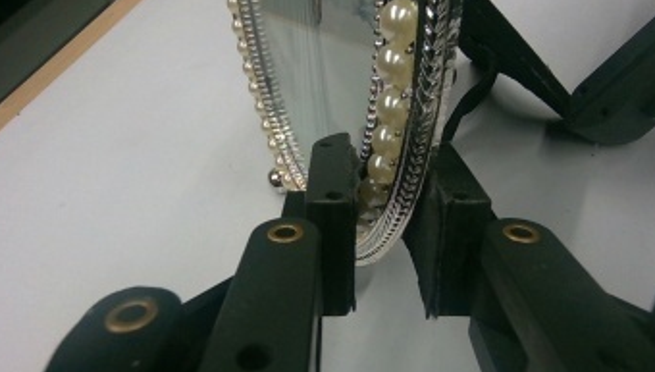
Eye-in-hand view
In this image, the depth of the point at (64, 265) is roughly 0.214m.
In this image, the depth of the point at (627, 261) is roughly 0.125m.
In this image, the depth of the point at (191, 220) is roughly 0.202m.
In this image, the depth of the point at (467, 365) is roughly 0.125m.
